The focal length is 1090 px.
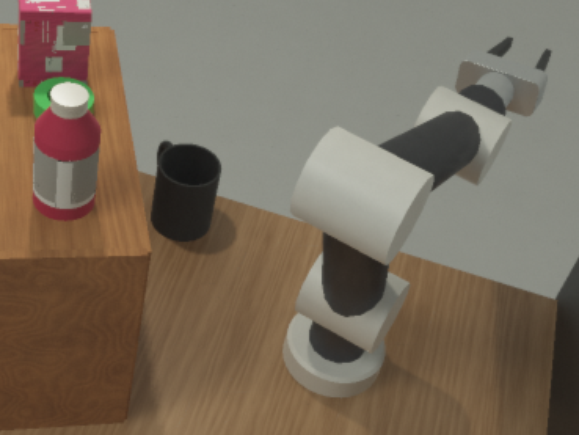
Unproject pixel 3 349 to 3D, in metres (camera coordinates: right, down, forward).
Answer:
(-0.261, 0.120, 0.983)

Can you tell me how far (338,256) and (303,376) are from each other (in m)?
0.240

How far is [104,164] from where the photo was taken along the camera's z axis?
3.290ft

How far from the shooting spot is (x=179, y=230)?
4.233ft

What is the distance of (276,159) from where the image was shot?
2.395 meters

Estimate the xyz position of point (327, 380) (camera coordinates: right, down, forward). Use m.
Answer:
(0.040, 0.175, 1.159)

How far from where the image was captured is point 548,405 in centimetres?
123.3

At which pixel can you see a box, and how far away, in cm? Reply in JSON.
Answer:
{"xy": [52, 38], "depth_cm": 102.3}

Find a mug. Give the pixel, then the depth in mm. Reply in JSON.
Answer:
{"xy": [182, 201], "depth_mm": 1258}

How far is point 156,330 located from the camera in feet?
3.941

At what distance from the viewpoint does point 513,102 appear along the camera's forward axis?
1.370m

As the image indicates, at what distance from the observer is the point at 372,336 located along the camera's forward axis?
110.4 cm

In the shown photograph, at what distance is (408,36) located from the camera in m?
2.830
